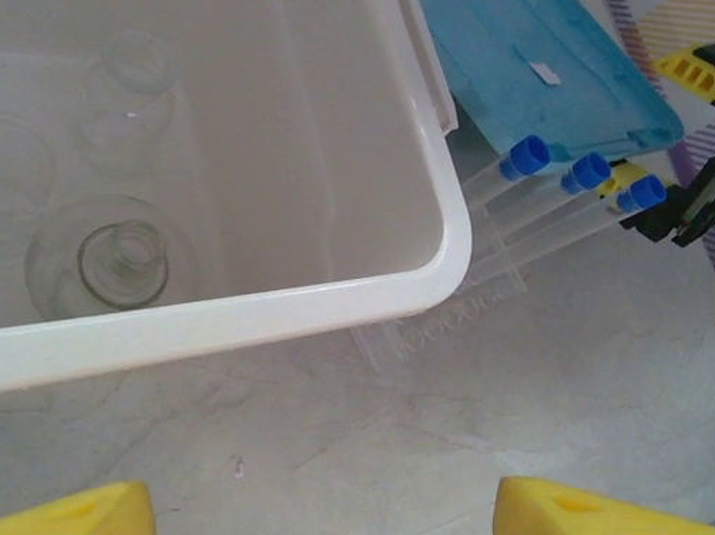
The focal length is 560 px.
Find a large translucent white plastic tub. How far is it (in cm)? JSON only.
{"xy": [302, 172], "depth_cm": 26.1}
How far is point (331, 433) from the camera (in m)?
0.34
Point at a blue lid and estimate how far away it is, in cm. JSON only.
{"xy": [590, 172], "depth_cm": 26.3}
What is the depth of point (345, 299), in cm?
16.4
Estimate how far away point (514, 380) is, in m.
0.43
